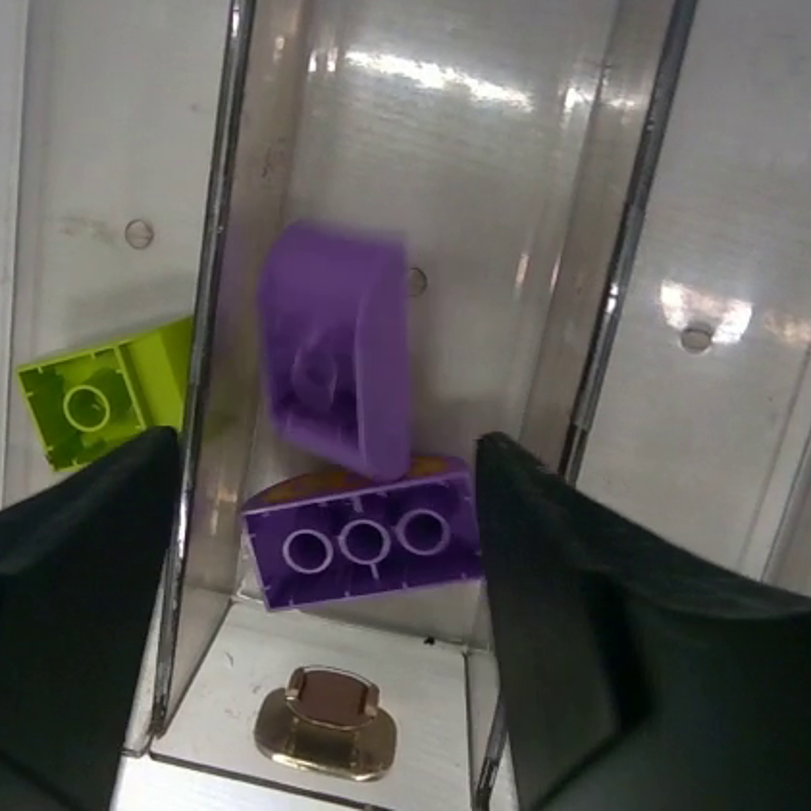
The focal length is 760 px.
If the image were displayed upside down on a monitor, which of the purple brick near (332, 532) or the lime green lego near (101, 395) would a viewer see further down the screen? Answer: the lime green lego
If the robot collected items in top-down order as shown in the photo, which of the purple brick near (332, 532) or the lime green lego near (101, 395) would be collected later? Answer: the purple brick
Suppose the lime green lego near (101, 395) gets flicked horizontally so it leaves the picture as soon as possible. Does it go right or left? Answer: left
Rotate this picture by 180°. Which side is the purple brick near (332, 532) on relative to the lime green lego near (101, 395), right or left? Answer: left
